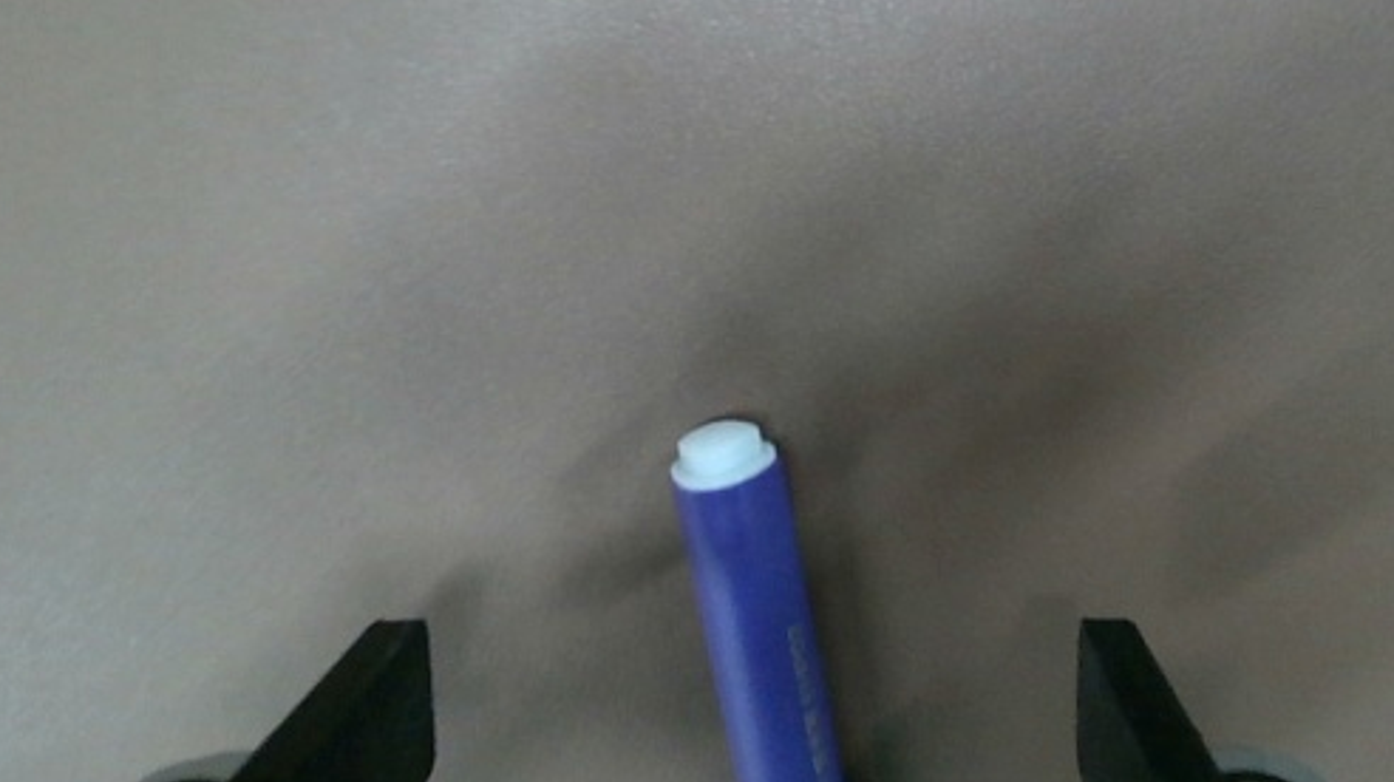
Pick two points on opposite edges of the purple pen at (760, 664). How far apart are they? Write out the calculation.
Physical size: about 1.4 cm
Edge pixels: (714, 674), (817, 653)
Apparent size = sqrt((817 - 714)^2 + (674 - 653)^2) = 105 px
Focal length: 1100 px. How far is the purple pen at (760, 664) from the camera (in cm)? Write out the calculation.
Distance from the camera = focal length * physical size / apparent size = 1100 * 1.4 / 105 = 14.7 cm
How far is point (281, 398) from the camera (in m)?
0.154
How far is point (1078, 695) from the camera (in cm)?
14.6
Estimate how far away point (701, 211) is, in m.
0.151
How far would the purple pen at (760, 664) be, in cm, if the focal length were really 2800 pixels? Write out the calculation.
Distance from the camera = focal length * physical size / apparent size = 2800 * 1.4 / 105 = 37.3 cm
